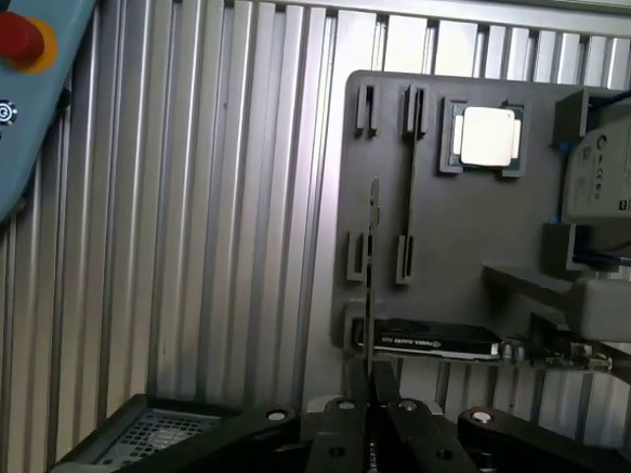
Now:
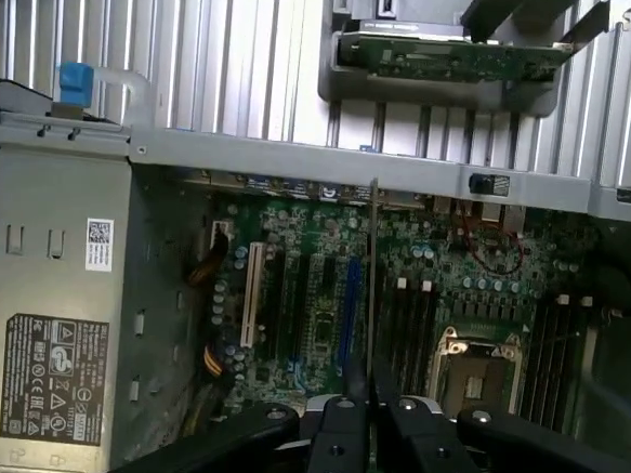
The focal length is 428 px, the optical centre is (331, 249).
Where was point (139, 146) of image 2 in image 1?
out of view
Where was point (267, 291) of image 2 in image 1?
out of view
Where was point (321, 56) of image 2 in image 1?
[334, 306]
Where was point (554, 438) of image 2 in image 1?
on the gripper
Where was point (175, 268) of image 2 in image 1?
out of view
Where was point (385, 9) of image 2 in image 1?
[404, 271]
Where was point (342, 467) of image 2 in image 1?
on the gripper
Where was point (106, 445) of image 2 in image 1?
out of view
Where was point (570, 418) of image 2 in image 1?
out of view
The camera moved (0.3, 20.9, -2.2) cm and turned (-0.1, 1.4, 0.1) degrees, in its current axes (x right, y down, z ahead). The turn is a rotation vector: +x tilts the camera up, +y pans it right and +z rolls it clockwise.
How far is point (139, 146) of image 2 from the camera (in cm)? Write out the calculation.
In image 1: out of view, so can't triangulate
Estimated depth ≈ 20.1 cm
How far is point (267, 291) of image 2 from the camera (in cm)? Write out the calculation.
In image 1: out of view, so can't triangulate
Estimated depth ≈ 35.9 cm
